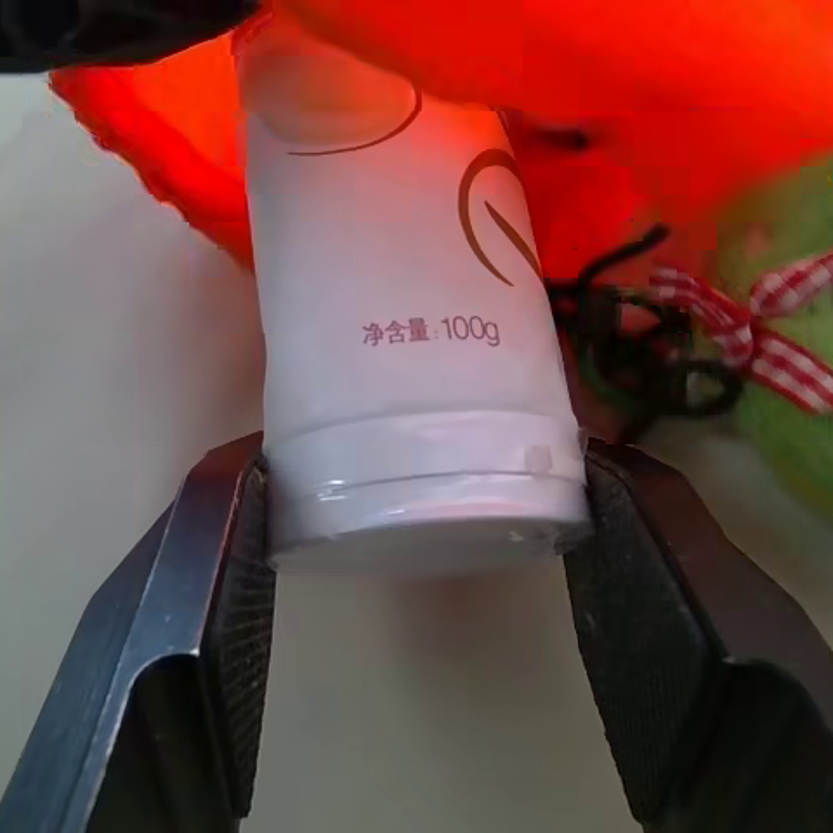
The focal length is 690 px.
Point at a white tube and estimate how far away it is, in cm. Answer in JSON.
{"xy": [398, 313], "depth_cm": 8.3}
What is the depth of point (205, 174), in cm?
10.9
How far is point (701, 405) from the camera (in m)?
0.105
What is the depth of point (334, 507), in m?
0.076
